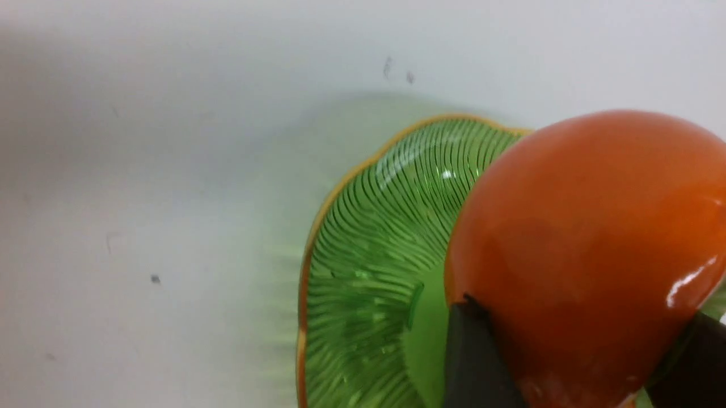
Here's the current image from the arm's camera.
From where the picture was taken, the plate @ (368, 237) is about 24.8 cm away.
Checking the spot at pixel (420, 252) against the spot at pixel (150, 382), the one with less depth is the spot at pixel (150, 382).
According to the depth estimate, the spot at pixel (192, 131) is 25.7 cm from the camera.
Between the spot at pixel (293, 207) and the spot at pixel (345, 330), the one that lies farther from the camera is the spot at pixel (293, 207).
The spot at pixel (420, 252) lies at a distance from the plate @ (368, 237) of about 2.8 cm.
